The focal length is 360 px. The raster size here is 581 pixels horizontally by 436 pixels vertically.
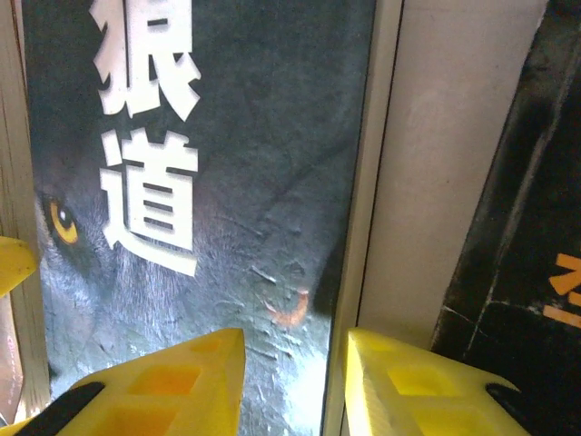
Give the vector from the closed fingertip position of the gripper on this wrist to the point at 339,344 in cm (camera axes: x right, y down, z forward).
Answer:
(1.2, 0.0, 0.0)

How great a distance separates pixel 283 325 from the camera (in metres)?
0.098

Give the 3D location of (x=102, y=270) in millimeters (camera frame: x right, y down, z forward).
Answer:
(-72, 20, 137)

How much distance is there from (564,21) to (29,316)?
0.226 meters

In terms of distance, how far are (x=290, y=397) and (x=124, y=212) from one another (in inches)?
3.21

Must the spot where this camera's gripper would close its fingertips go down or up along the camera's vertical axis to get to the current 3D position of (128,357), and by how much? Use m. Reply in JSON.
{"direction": "down", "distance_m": 0.021}

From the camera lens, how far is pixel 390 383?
0.209 ft

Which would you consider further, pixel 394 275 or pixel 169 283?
pixel 169 283

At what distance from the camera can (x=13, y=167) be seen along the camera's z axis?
6.53 inches

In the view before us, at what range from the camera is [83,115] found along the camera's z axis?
0.415 ft

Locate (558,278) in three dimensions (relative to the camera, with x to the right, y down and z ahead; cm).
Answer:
(5.1, 1.1, 6.7)

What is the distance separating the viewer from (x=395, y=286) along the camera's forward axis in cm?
9.6

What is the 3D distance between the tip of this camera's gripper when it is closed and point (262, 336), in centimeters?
1.2

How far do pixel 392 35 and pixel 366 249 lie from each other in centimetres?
5.3

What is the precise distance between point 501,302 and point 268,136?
64 millimetres

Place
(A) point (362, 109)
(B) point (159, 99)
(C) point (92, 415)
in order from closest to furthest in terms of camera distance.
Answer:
(C) point (92, 415) < (A) point (362, 109) < (B) point (159, 99)

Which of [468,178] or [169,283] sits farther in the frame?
[169,283]

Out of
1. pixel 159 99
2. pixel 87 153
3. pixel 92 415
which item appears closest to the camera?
pixel 92 415

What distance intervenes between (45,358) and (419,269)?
191 mm

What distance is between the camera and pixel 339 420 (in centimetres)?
10.3

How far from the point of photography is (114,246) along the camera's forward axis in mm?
130

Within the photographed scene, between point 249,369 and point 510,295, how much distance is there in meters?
0.074

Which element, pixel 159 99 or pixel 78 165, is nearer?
pixel 159 99

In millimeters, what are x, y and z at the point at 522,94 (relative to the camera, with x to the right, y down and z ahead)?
(44, -23, 66)

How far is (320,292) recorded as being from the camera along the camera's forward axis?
90 millimetres

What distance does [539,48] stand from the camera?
0.064m

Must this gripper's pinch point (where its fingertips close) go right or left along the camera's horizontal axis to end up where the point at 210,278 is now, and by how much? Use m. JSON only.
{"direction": "left", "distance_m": 0.025}
